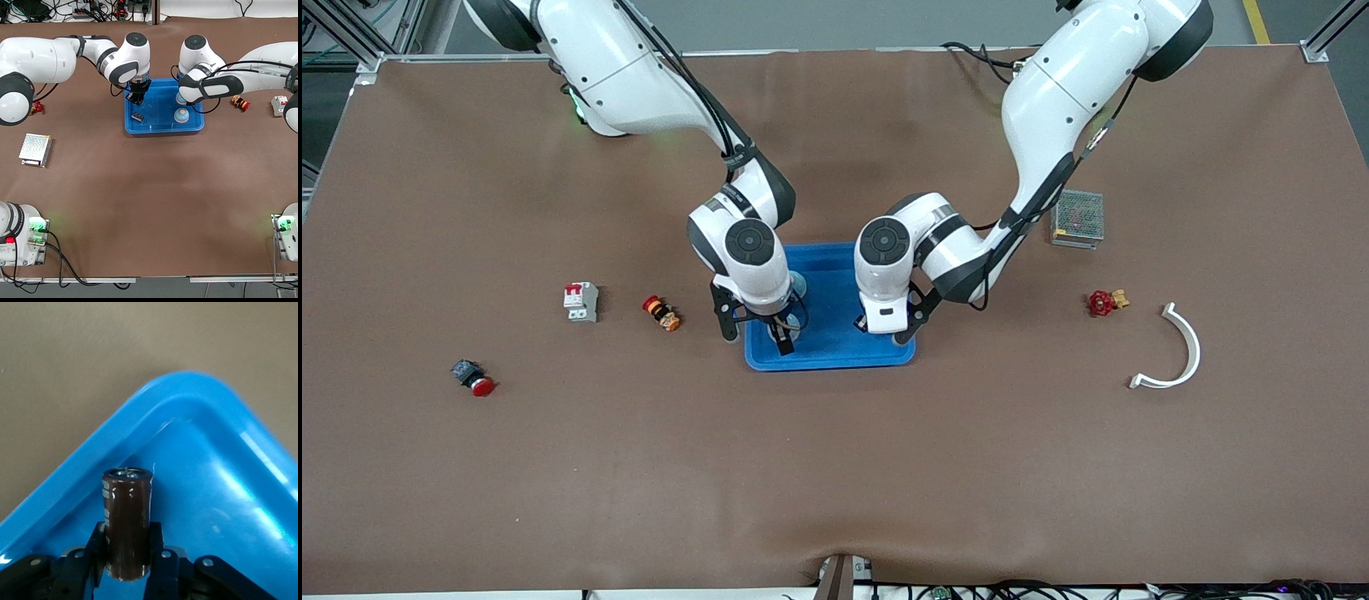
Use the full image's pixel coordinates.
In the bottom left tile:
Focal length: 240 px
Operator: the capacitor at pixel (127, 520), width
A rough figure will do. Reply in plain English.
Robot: About 25 millimetres, judging by the image.
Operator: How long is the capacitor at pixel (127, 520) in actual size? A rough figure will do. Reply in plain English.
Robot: I make the capacitor at pixel (127, 520) about 64 millimetres.
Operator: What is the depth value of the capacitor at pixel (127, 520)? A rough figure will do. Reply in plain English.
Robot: I'd say 129 millimetres.
